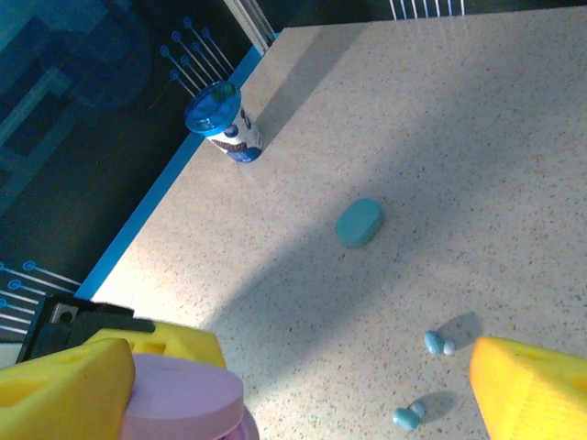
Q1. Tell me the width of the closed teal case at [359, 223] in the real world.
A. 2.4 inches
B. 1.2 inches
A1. A.

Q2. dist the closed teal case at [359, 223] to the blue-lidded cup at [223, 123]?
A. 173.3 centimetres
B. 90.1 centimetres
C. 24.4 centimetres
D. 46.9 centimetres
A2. C.

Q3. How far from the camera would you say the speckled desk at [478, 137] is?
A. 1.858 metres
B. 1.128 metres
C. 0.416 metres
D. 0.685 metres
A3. C.

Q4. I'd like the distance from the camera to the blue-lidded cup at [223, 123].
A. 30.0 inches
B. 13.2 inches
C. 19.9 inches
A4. C.

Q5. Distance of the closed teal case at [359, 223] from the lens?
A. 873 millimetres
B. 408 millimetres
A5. B.

